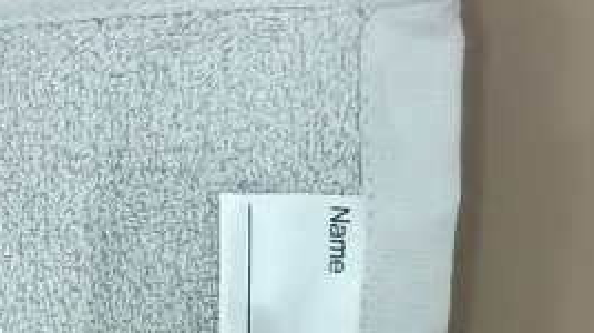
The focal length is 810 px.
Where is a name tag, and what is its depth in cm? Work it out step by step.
Pixel: (291, 271)
Edge pixels: (220, 277), (362, 277)
Size in the image = 362 - 220 = 142 px
True size ~ 2.6 cm
Distance = focal length * true size / size in the image = 810 * 2.6 / 142 = 14.8 cm
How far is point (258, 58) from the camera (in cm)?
14.3
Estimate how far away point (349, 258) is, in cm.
14.4
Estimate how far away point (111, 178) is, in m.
0.154
